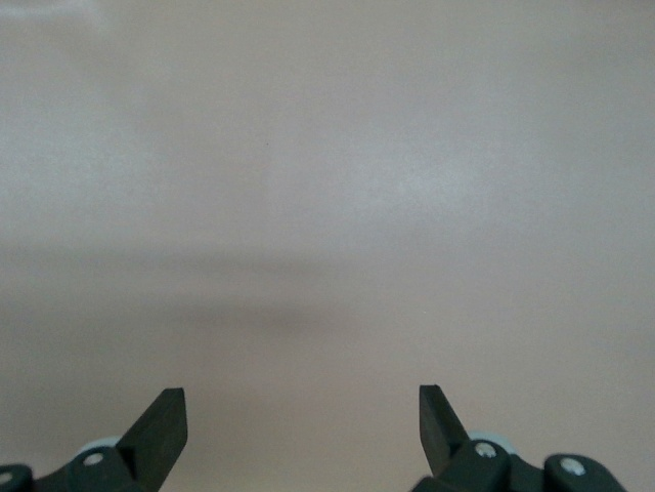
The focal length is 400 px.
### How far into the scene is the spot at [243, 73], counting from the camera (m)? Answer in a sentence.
The spot at [243, 73] sits about 0.592 m away.

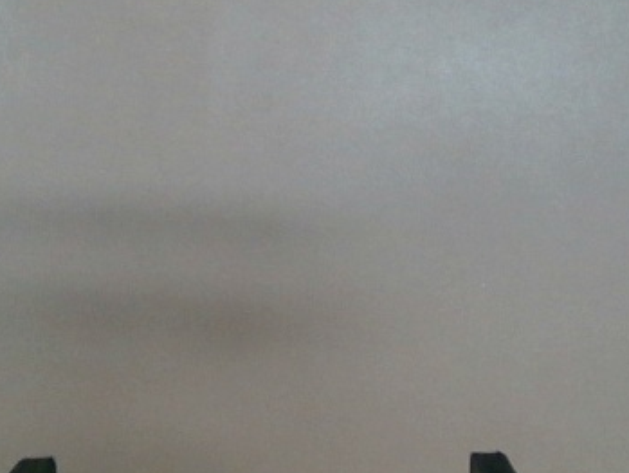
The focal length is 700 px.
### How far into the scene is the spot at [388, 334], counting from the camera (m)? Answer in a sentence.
The spot at [388, 334] sits about 0.628 m away.

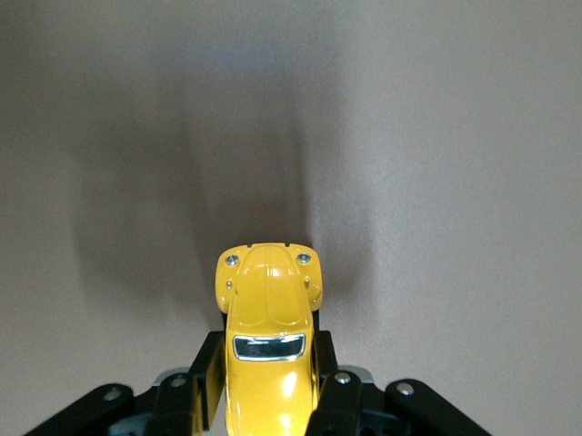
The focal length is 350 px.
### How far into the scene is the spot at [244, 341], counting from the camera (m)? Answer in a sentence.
The spot at [244, 341] sits about 0.125 m away.

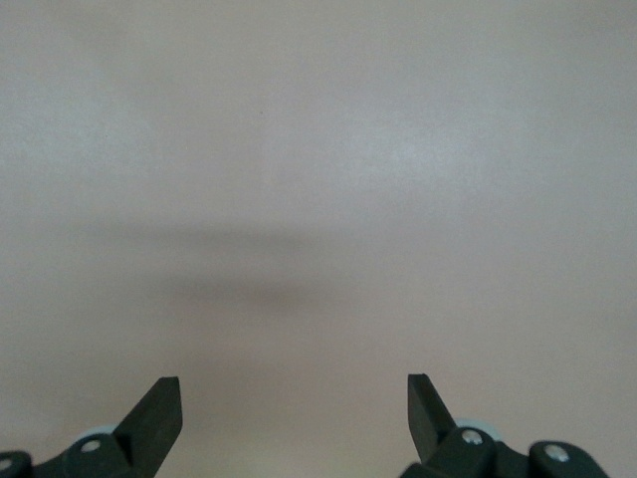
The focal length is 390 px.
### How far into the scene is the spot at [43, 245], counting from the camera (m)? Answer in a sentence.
The spot at [43, 245] sits about 0.635 m away.

